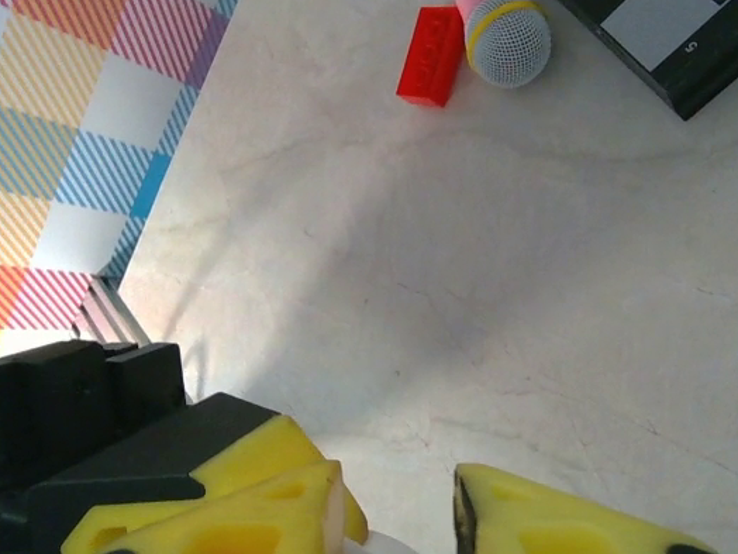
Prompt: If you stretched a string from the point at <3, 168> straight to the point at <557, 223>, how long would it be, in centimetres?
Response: 54cm

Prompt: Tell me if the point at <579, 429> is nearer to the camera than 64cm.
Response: yes

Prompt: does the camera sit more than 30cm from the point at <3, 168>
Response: yes

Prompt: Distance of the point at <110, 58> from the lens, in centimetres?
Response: 58cm

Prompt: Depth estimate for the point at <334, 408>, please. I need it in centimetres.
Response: 44cm

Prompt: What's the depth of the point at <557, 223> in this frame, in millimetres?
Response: 338mm

